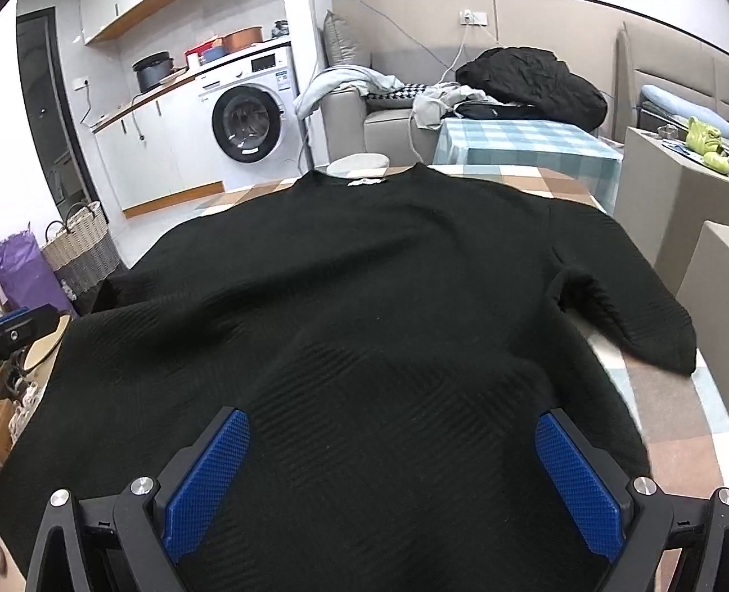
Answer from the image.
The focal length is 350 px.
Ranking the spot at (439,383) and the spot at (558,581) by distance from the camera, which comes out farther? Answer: the spot at (439,383)
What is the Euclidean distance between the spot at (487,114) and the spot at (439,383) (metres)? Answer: 1.47 metres
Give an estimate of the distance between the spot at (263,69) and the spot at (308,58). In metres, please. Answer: 0.29 metres
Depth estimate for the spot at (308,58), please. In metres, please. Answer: 1.60 metres
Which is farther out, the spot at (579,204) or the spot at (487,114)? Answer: the spot at (487,114)
